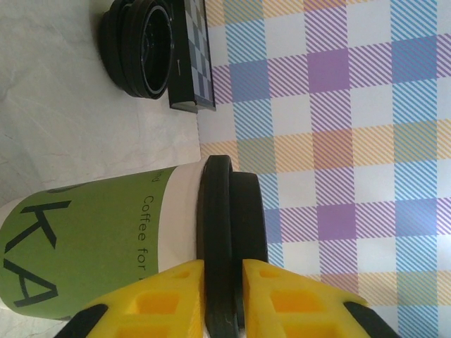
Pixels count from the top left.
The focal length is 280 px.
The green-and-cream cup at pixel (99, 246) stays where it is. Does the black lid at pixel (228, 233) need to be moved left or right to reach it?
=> left
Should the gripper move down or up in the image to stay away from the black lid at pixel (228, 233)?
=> down
